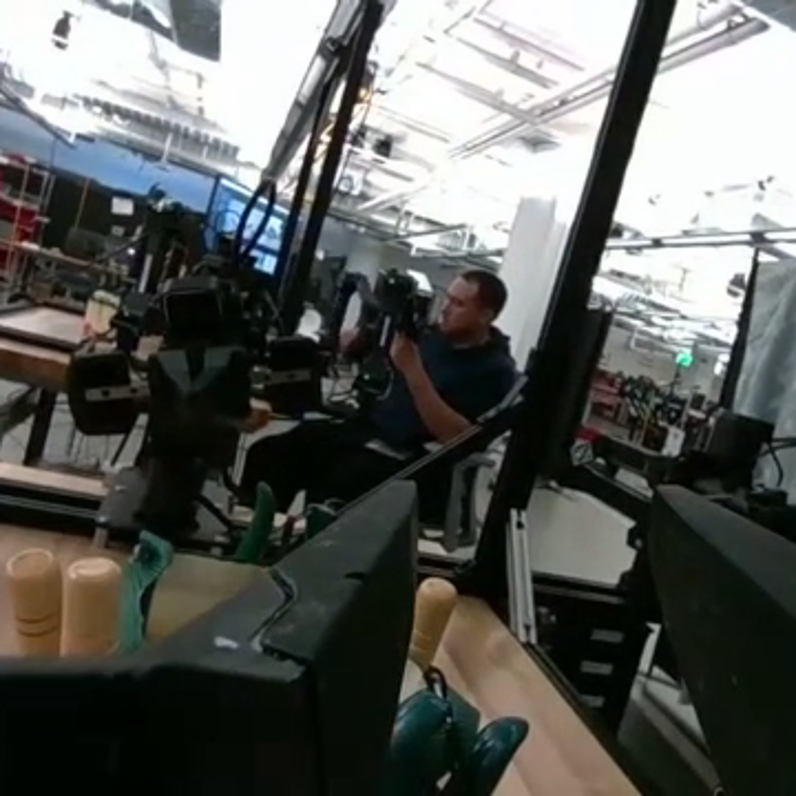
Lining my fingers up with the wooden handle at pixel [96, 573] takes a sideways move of 12.8 cm left.
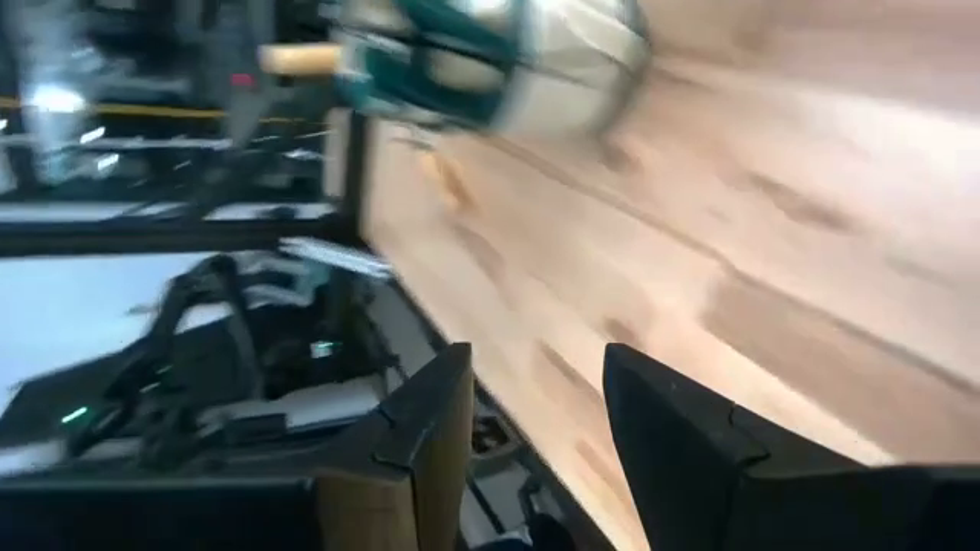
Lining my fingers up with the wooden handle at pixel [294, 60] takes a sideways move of 14.8 cm left.
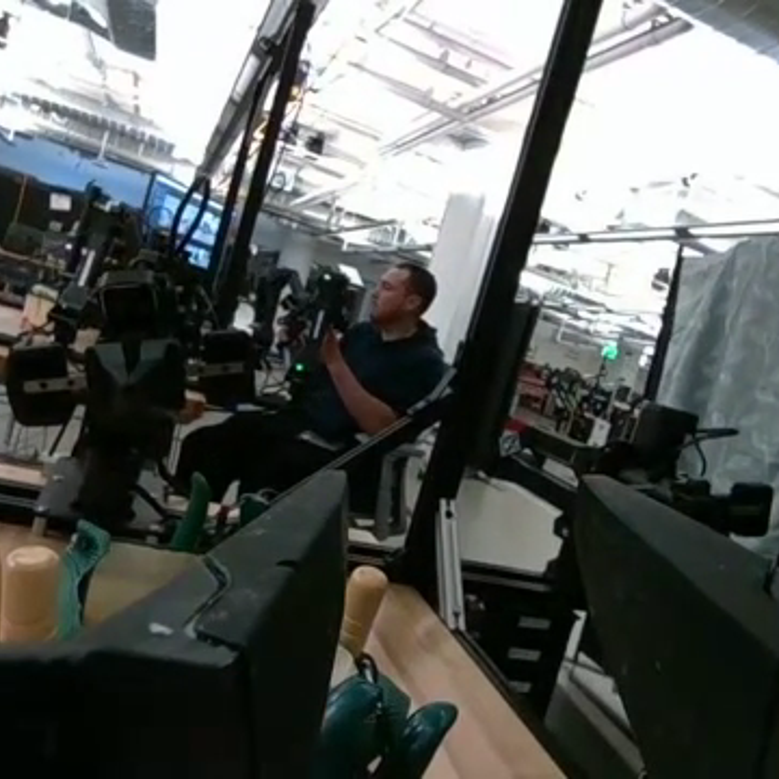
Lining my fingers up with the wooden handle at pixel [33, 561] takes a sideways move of 12.8 cm left.
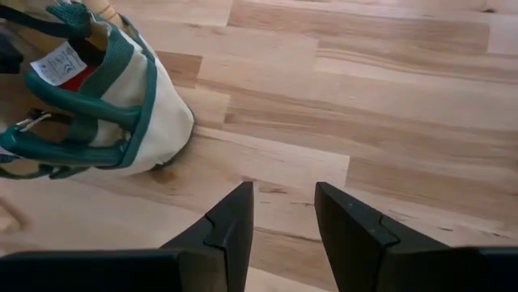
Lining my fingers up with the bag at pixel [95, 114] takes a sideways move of 11.7 cm left.
